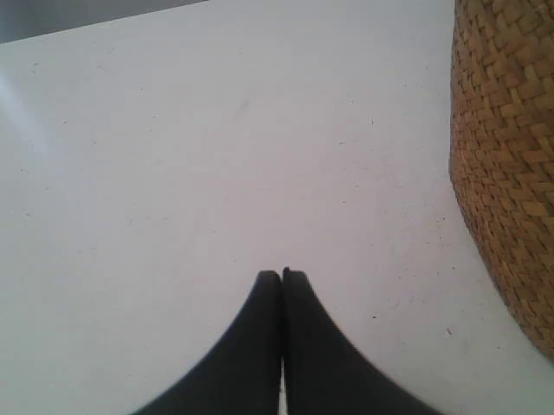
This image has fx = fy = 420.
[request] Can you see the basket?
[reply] yes
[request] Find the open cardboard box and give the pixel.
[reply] I don't see an open cardboard box.
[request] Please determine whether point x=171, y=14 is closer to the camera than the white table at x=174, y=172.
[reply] no
